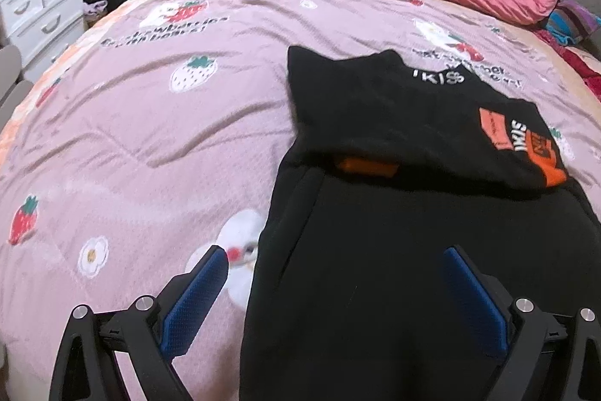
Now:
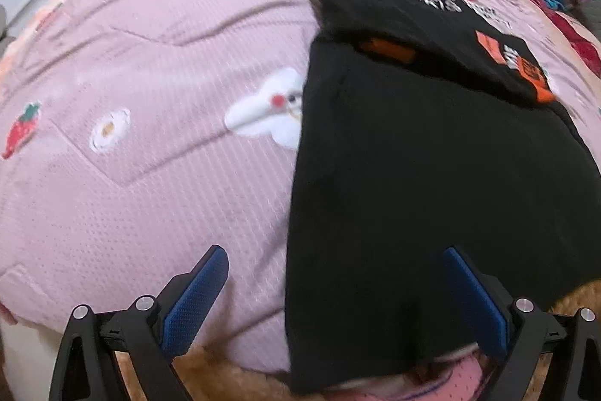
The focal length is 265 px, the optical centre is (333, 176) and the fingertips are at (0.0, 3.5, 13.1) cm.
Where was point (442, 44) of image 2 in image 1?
[431, 148]
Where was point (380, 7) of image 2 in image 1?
[362, 105]
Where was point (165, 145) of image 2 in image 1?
[136, 285]
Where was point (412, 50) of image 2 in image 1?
[394, 165]
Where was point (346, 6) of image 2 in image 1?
[320, 117]
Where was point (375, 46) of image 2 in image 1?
[349, 166]
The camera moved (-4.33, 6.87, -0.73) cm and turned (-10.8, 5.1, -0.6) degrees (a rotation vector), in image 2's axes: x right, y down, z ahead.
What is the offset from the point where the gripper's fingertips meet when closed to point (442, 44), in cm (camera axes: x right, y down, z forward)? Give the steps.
Same point in image 1: (431, 148)
Lens distortion: too large to triangulate
Depth by eye ~ 23.5 cm
Right of the camera ~ 11.4 cm
Down from the camera ~ -13.8 cm
From the fingertips = (right, down, depth) - fingertips = (11.4, -13.8, 23.5) - (0.0, 3.5, 13.1) = (11.4, -17.3, 10.4) cm
Is that point where the fingertips would close? no
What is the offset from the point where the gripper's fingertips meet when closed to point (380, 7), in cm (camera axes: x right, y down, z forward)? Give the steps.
Same point in image 1: (362, 105)
Lens distortion: too large to triangulate
Depth by eye ~ 24.9 cm
Right of the camera ~ 5.3 cm
Down from the camera ~ -18.9 cm
From the fingertips = (right, down, depth) - fingertips = (5.3, -18.9, 24.9) - (0.0, 3.5, 13.1) = (5.3, -22.4, 11.8) cm
Is that point where the fingertips would close? no
